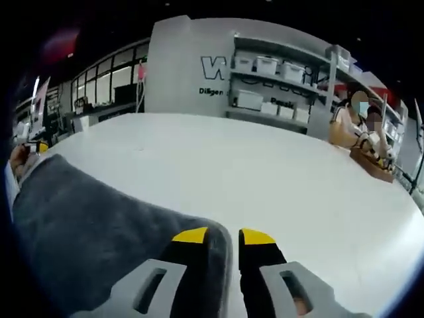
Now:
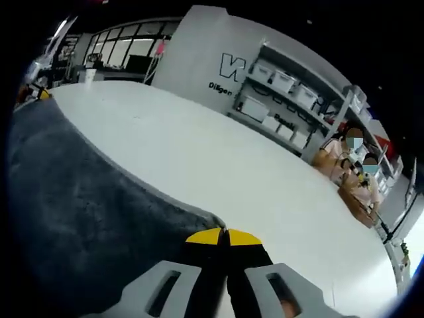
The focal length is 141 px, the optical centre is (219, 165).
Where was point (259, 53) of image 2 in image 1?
[235, 46]
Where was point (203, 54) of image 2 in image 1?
[183, 64]
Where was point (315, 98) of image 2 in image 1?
[302, 70]
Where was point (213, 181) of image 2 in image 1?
[222, 186]
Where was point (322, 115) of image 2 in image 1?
[315, 85]
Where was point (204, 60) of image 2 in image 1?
[186, 70]
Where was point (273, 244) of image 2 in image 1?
[288, 227]
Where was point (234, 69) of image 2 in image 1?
[217, 68]
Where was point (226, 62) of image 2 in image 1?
[208, 64]
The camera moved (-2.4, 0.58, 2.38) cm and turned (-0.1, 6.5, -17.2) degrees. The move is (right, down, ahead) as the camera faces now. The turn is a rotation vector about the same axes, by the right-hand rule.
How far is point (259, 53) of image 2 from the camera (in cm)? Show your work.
Same point in image 1: (235, 46)
Lens distortion: too large to triangulate
Depth ≈ 174.4 cm
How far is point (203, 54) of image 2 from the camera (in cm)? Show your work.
Same point in image 1: (183, 64)
Lens distortion: too large to triangulate
Depth ≈ 197.7 cm
